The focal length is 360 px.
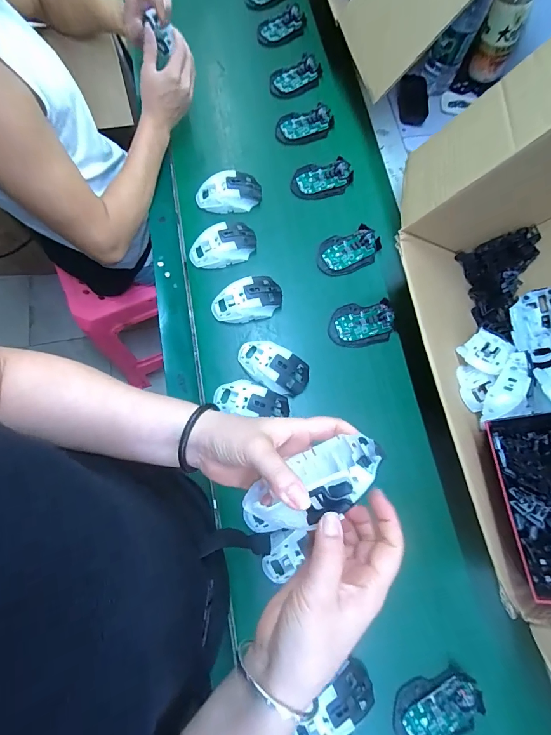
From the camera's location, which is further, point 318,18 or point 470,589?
point 318,18

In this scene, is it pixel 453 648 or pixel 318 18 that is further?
pixel 318 18

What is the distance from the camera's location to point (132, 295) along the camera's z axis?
91.7cm

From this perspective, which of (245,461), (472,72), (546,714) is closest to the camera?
(245,461)

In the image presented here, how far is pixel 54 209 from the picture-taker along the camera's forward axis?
513 mm

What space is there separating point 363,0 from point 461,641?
1.00m

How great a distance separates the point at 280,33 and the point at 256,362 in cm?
75.6

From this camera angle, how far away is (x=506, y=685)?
0.47 metres

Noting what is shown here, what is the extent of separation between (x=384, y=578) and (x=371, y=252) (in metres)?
0.53

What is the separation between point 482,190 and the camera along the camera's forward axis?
0.46m

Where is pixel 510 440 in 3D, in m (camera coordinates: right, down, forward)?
(0.288, 0.089, 0.440)

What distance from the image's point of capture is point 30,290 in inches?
58.51

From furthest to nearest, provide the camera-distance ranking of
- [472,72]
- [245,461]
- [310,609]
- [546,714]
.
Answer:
[472,72] > [546,714] > [245,461] > [310,609]

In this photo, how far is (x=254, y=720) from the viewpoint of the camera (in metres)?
0.23

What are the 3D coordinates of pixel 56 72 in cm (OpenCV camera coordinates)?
(-31.1, -42.0, 51.1)

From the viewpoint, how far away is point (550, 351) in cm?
50.8

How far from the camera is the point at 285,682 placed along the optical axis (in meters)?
0.22

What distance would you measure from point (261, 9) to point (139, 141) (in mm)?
505

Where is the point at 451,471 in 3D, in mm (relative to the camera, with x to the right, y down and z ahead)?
(277, 164, 564)

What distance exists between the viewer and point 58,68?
1.714 ft

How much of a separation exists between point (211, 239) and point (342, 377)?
1.049 ft

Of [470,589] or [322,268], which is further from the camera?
[322,268]

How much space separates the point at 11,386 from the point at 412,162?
61.4 cm
